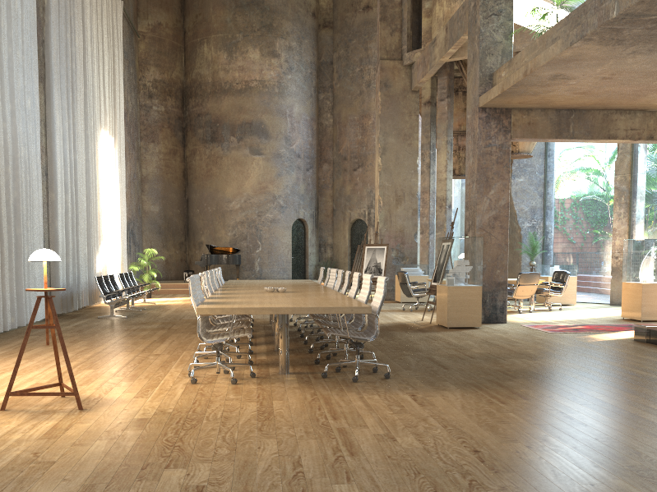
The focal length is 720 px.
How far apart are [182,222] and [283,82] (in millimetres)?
6307

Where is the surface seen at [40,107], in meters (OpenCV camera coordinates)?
(-5.45, -2.61, 13.99)

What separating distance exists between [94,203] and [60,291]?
12.2ft

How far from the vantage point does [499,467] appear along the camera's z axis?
4087 millimetres

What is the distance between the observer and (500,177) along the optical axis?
13160 mm

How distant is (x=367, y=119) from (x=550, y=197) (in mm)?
9333

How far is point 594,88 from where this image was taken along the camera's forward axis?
11668 millimetres

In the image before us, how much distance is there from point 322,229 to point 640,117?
52.7ft

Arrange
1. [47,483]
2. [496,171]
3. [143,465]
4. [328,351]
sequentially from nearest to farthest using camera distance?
[47,483] < [143,465] < [328,351] < [496,171]

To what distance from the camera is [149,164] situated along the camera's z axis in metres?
26.1

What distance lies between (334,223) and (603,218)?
53.9ft

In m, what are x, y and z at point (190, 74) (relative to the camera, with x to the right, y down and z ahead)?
(-5.05, -6.23, 27.17)

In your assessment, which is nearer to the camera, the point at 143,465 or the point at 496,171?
the point at 143,465

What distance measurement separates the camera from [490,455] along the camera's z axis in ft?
14.3

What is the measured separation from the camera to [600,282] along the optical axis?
33983mm

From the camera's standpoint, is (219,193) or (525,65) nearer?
(525,65)

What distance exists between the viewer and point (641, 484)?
3788 millimetres

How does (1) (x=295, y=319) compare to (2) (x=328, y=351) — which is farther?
(1) (x=295, y=319)

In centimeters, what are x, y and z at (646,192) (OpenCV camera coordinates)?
(1446, -239, 3336)

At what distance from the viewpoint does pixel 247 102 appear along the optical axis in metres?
26.1

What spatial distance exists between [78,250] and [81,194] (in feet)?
4.46

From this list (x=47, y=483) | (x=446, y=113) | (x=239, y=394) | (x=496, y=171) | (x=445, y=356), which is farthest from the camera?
(x=446, y=113)

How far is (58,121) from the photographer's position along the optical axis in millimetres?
14607
